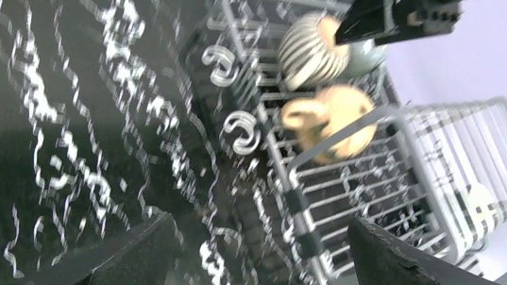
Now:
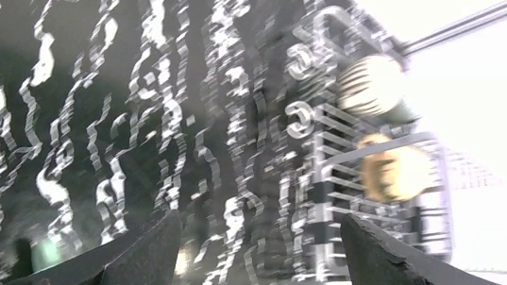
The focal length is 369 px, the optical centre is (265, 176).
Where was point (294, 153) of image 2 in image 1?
[256, 160]
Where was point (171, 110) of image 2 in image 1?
[97, 185]
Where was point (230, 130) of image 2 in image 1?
[175, 171]
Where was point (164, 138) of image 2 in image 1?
[101, 218]
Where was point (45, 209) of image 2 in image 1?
out of view
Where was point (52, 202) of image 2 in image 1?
out of view
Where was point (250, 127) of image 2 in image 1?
[194, 159]
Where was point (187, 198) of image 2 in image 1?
hidden
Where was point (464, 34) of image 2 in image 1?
out of view
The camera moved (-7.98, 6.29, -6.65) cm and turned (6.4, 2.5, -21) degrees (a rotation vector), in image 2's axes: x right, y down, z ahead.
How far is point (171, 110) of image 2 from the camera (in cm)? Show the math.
Same point in image 1: (97, 185)
Lens distortion: small
Without the rotation = (97, 185) rotated by (-6.4, -2.5, 21) degrees = (78, 161)
Shift in x = 78 − 171 = -93 px
Pixels from centre = 78 − 265 = -187 px
Depth = (focal length × move right − pixels from centre × move ahead) ÷ shift = (369 × (-7.98) − (-187) × (-6.65)) ÷ (-93) = (-2944.62 − 1243.55) ÷ (-93) = -4188.17 ÷ (-93) = 45.0 cm
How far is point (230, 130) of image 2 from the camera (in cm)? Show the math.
Same point in image 1: (175, 171)
Lens distortion: small
Without the rotation = (175, 171) rotated by (-6.4, -2.5, 21) degrees = (158, 176)
Shift in x = 158 − 230 = -72 px
Pixels from centre = 158 − 265 = -107 px
Depth = (focal length × move right − pixels from centre × move ahead) ÷ shift = (369 × (-7.98) − (-107) × (-6.65)) ÷ (-72) = (-2944.62 − 711.55) ÷ (-72) = -3656.17 ÷ (-72) = 50.8 cm
